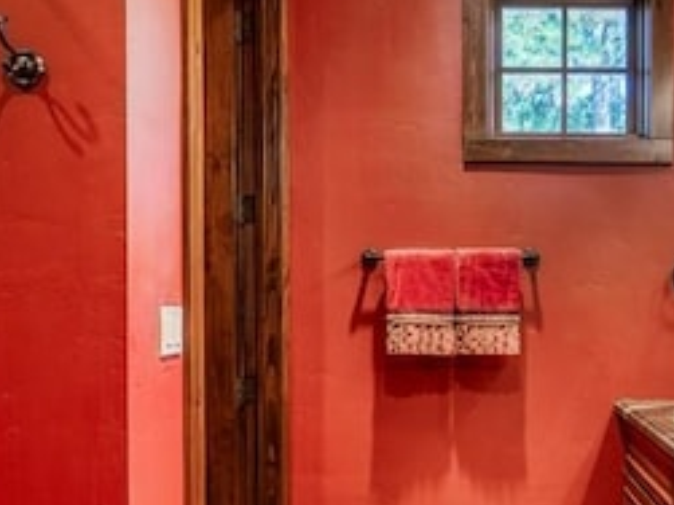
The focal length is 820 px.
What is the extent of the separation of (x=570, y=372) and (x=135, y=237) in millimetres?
1667

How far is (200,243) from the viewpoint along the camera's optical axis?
6.93 feet

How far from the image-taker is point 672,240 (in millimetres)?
2792

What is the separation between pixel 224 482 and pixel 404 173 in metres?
1.23

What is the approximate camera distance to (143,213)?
1.85 m

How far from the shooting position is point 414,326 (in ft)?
9.19

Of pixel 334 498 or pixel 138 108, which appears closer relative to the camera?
pixel 138 108

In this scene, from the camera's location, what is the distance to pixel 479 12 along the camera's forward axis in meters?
2.94

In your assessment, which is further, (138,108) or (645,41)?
(645,41)

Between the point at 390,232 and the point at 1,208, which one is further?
the point at 390,232

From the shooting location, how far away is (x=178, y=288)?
2019 mm

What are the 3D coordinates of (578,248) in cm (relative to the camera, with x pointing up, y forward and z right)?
(2, 285, 87)

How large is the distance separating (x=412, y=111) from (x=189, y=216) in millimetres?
1186

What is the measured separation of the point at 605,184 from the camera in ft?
9.32

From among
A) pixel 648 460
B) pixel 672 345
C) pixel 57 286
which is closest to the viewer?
pixel 57 286

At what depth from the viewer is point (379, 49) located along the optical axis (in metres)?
3.02

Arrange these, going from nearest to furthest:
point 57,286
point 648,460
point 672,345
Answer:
point 57,286 → point 648,460 → point 672,345

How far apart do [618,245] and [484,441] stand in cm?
86

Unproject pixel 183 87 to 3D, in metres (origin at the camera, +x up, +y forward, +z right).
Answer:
(0.38, 2.06, -0.33)

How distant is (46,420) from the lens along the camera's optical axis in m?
1.78

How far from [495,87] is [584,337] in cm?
97

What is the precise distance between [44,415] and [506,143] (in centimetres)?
177

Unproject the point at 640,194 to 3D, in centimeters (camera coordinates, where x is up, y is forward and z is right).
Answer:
(21, 282, 109)
